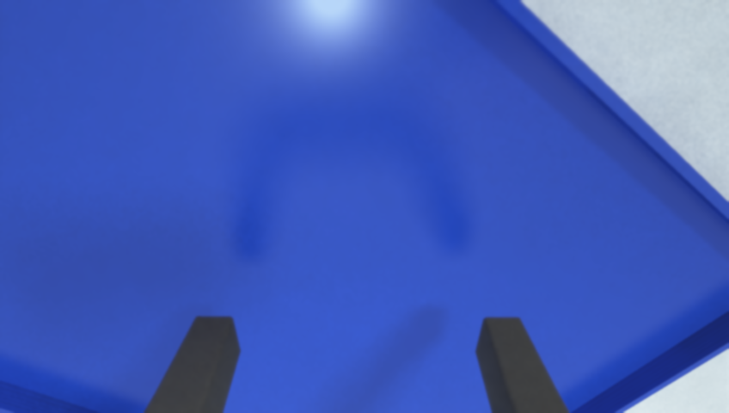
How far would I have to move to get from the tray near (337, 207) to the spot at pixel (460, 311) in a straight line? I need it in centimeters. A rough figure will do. 6 centimeters
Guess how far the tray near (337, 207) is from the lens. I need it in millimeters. About 119 millimeters.
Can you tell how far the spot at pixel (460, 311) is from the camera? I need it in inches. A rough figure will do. It's roughly 6 inches from the lens.
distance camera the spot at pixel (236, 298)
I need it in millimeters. I'd say 134 millimeters.
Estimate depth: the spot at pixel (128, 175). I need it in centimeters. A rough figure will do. Approximately 11 centimeters.
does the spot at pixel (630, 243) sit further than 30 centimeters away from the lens no
